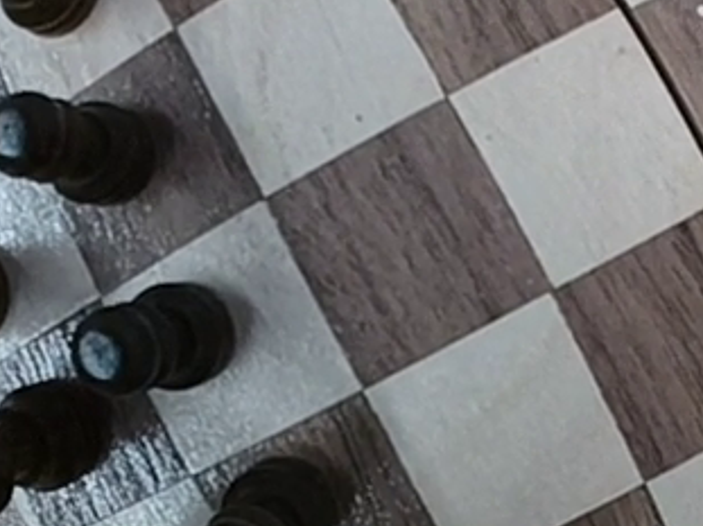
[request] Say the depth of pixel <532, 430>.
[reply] I'd estimate 4.0 in.
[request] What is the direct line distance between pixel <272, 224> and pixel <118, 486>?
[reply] Roughly 1.9 in in a straight line.
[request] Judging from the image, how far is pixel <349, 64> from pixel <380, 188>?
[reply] I get 0.7 in.
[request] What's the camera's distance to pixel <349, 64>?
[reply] The camera is 4.2 in from pixel <349, 64>.
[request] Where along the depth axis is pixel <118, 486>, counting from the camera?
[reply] That's 4.5 in.
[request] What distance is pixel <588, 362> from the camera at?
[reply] That's 4.0 in.
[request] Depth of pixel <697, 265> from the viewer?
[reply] Around 3.9 in.
